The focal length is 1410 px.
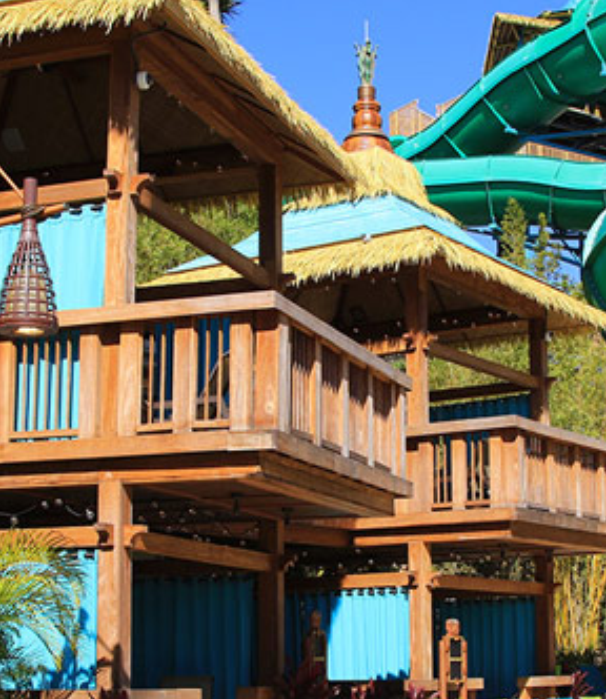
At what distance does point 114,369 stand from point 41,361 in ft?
2.07

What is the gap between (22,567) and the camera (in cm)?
971

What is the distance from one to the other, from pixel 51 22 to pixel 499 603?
32.7 feet

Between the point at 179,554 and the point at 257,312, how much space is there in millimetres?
2060

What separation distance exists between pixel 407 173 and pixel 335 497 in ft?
25.9

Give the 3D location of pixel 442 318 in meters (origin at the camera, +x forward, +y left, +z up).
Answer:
(19.22, -1.88, 0.41)

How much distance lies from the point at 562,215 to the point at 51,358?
24780mm

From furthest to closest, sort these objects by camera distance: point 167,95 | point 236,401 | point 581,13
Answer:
1. point 581,13
2. point 167,95
3. point 236,401

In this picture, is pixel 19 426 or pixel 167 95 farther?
pixel 167 95

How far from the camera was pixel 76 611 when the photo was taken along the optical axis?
9.94 meters

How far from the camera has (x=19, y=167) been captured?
14625 mm

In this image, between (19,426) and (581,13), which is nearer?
(19,426)

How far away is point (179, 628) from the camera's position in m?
12.3

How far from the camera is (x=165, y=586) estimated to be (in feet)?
40.6

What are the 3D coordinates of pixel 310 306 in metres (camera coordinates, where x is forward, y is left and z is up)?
(18.92, -0.10, 0.57)

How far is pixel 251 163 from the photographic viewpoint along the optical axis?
1343cm

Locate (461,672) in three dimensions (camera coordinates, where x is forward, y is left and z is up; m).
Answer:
(15.16, -1.72, -3.49)

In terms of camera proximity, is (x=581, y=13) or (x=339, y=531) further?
(x=581, y=13)

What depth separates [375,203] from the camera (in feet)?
56.8

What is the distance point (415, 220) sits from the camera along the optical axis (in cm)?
1659

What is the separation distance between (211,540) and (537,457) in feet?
11.8

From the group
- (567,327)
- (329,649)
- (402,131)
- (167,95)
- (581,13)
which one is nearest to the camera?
(167,95)

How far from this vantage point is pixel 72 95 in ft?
45.0
